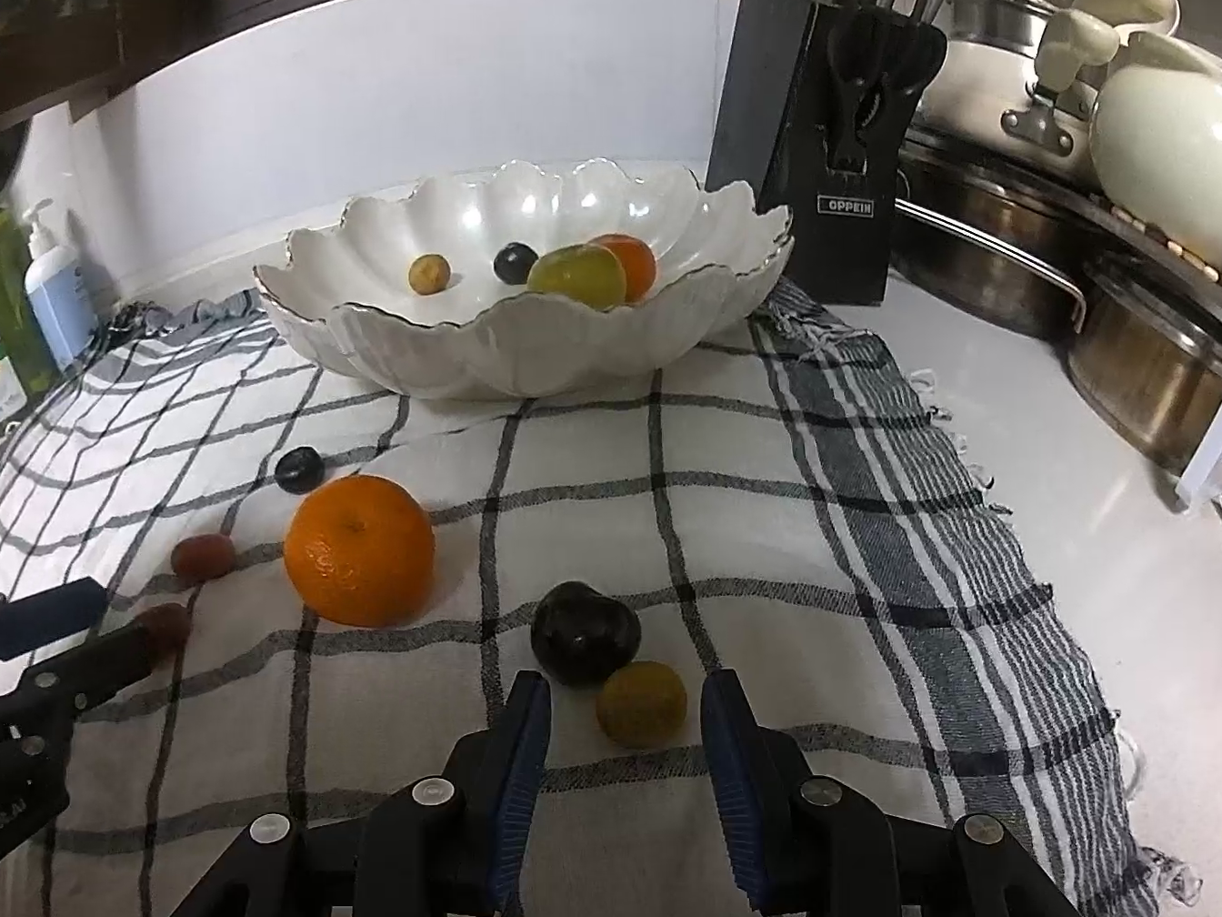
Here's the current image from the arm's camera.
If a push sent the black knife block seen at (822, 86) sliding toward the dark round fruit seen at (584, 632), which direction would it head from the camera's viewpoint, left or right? Left.
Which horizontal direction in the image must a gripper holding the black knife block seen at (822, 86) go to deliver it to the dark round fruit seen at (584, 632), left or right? Left.
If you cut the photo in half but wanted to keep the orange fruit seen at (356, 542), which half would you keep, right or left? Left.
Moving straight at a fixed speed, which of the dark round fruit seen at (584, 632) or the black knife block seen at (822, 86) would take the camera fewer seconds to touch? The dark round fruit.
